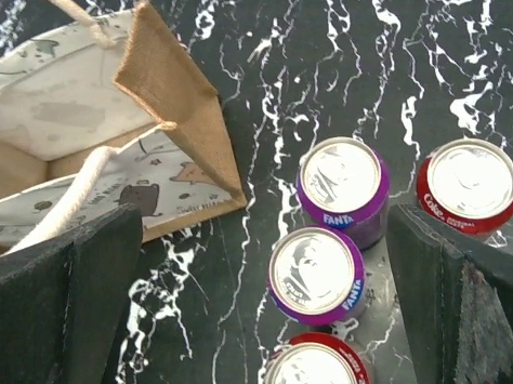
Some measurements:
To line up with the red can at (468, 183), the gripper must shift right.
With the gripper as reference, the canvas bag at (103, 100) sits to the left.
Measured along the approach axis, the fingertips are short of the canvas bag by 234 millimeters.
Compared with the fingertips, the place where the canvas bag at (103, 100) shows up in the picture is higher.
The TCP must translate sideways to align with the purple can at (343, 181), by 47 millimeters right.
